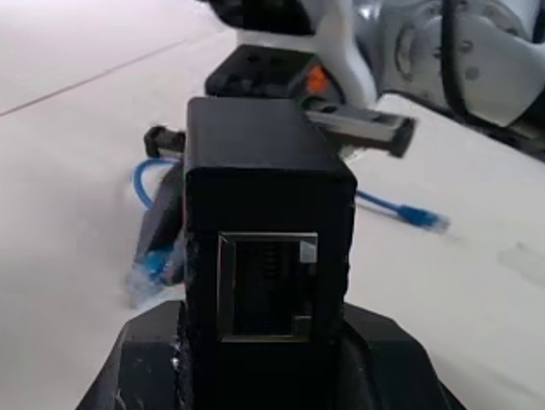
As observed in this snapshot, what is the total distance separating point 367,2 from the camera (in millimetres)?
295

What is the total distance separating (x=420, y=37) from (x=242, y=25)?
77mm

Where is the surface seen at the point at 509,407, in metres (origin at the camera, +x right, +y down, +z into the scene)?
(0.116, 0.100, 0.342)

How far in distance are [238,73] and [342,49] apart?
0.043m

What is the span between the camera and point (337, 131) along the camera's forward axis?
0.276 meters

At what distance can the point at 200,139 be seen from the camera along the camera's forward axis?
0.089 metres

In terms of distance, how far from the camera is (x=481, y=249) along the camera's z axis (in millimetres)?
484

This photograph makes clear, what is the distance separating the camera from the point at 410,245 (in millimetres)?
444

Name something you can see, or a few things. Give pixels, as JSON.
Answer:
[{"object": "blue cable", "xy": [153, 261]}]

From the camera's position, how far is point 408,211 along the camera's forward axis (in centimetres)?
47.6

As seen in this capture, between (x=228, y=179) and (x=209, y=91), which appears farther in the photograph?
(x=209, y=91)

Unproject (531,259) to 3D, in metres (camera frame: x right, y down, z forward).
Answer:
(0.180, 0.040, 0.500)

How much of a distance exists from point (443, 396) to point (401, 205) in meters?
0.409

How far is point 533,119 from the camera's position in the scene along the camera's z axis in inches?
11.74

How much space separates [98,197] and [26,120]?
8.4 centimetres

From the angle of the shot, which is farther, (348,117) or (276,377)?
(348,117)

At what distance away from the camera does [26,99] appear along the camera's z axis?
418 mm
